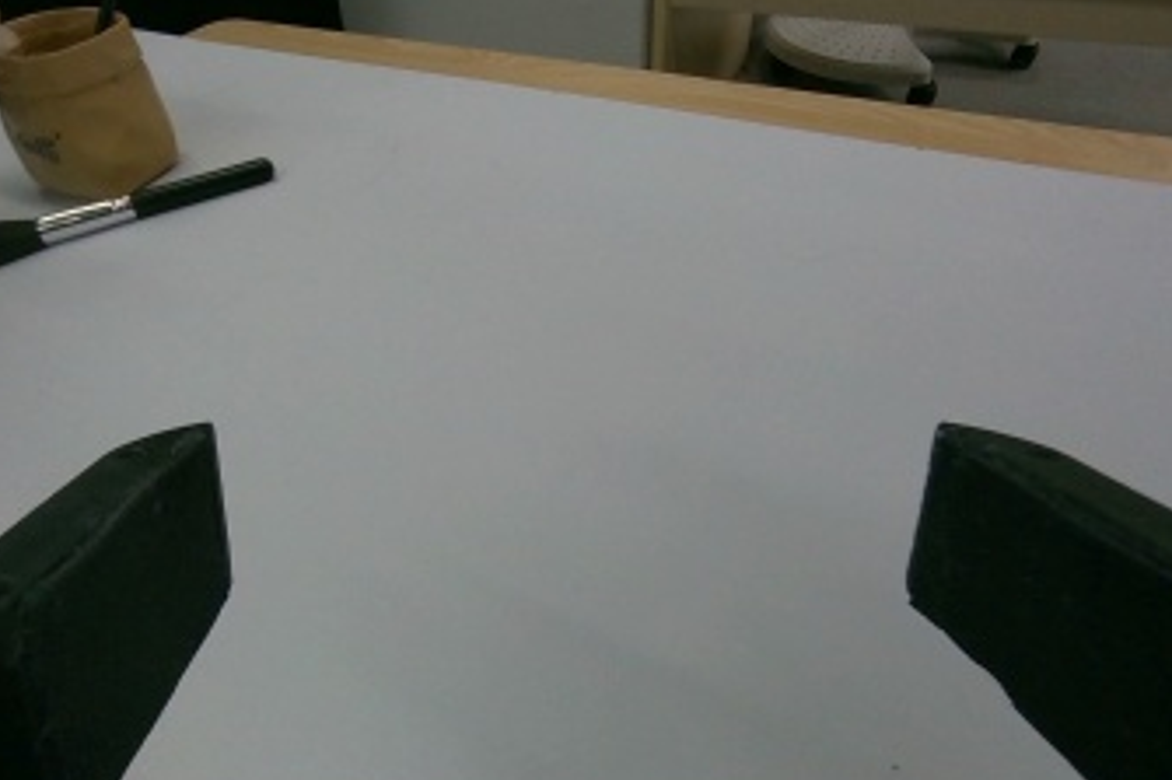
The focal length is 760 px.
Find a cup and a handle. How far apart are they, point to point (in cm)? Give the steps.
Cup: at (82, 106), depth ≈ 37.0 cm
Handle: at (250, 173), depth ≈ 39.5 cm
Offset across the image ≈ 7.9 cm
Depth offset = 39.5 - 37.0 = 2.5 cm
Total distance = √(offset across the image² + depth offset²) = √(7.9² + 2.5²) = 8.3 cm
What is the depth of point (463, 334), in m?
0.294
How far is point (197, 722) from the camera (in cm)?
19.1
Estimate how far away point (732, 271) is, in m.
0.307
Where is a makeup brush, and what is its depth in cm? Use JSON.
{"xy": [12, 239], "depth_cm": 36.3}
